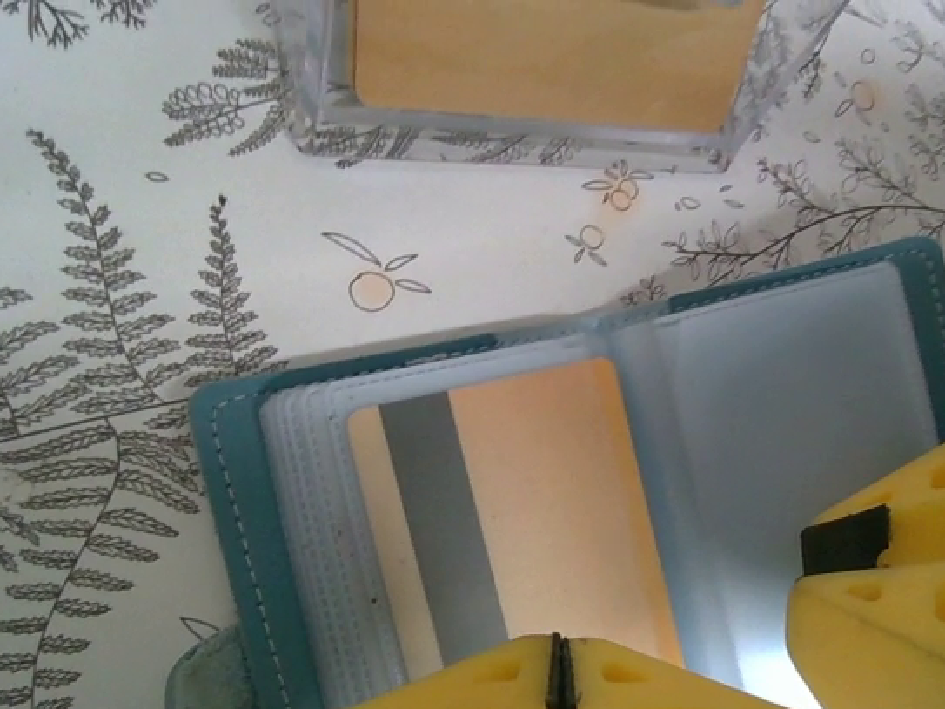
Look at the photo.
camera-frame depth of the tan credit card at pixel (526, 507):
5.0 inches.
